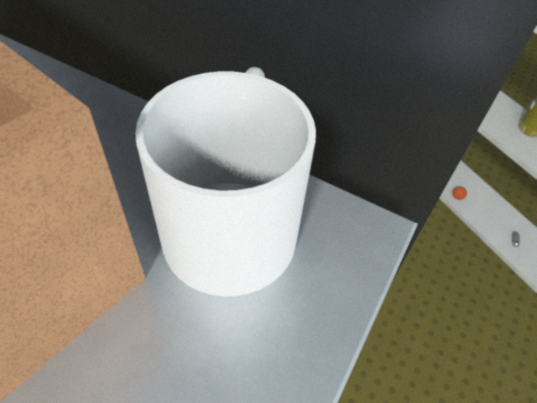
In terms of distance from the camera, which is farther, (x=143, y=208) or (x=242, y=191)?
(x=143, y=208)

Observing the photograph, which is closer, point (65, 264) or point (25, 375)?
point (65, 264)

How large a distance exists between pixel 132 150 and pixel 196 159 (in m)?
0.067

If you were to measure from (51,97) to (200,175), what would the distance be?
12.3cm

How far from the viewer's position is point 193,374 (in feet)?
0.721

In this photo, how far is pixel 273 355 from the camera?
22.7 centimetres

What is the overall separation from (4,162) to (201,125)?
0.383ft

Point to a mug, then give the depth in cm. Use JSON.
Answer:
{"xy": [226, 154], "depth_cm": 26.6}

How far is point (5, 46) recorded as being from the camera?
172mm

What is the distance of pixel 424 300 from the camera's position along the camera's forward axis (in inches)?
49.29

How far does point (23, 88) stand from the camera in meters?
0.158

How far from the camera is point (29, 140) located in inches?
5.66

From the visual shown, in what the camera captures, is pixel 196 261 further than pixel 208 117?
No

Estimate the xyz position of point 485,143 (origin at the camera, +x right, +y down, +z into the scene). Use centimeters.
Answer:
(77.6, -20.6, 164.3)

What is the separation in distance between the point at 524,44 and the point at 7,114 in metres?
0.271

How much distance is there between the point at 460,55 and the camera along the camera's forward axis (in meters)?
0.289

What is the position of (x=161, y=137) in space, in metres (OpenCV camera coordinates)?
(-0.052, -0.031, 0.225)

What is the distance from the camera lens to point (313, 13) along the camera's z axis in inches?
12.62
